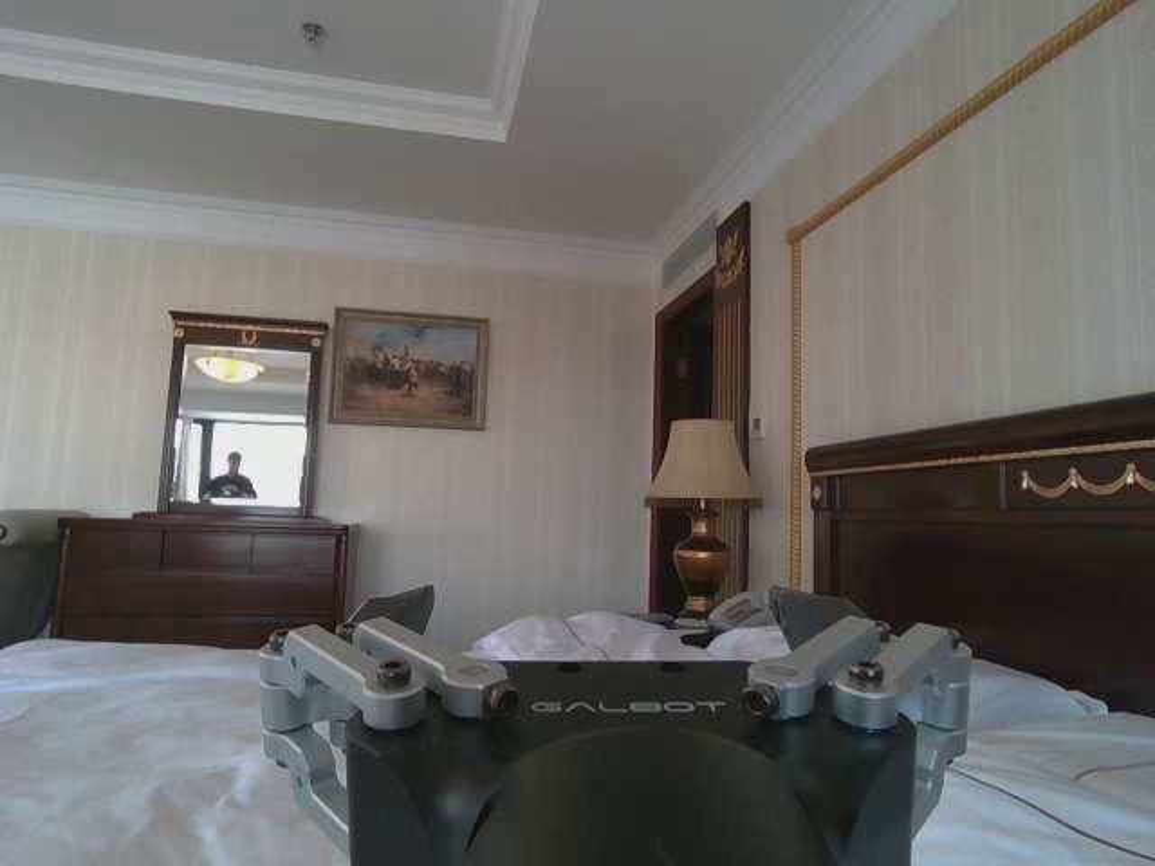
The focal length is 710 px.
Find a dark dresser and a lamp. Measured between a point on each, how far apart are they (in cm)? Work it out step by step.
Dark dresser: pixel (157, 578), depth ≈ 296.5 cm
Lamp: pixel (704, 469), depth ≈ 249.6 cm
Difference in the image plane ≈ 226.4 cm
Depth difference = 296.5 - 249.6 = 46.9 cm
Total distance = sqrt(difference in the image plane^2 + depth difference^2) = sqrt(226.4^2 + 46.9^2) = 231.2 cm
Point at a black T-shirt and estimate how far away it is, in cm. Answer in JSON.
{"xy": [226, 486], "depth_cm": 347.1}
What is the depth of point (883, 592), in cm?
186.2
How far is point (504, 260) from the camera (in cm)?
389.7
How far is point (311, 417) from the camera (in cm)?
357.0
